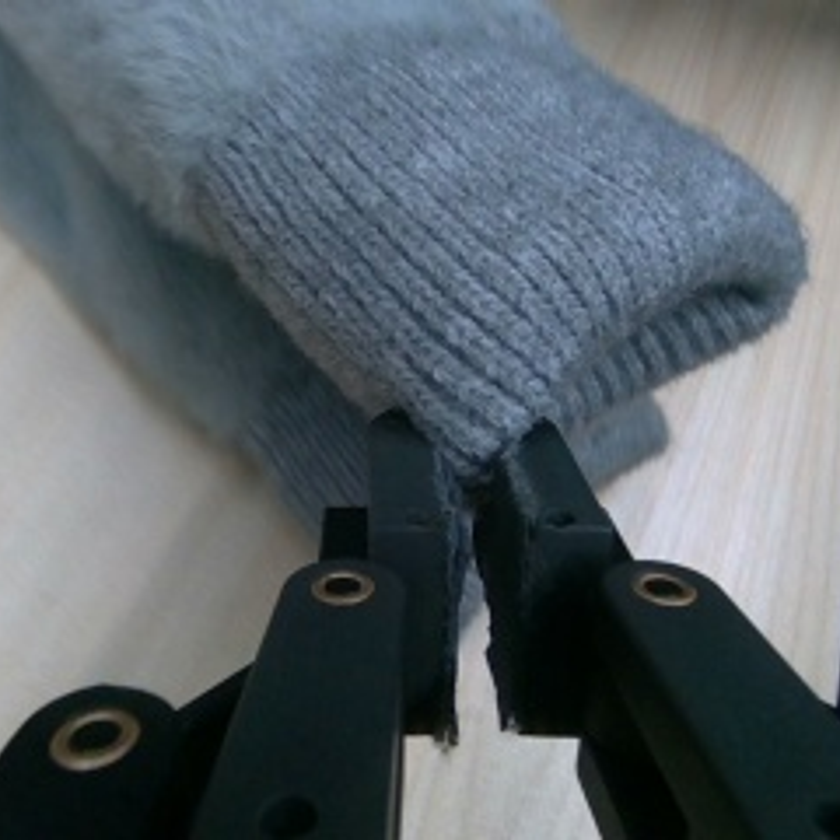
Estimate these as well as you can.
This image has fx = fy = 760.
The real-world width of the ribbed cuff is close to 9 centimeters.
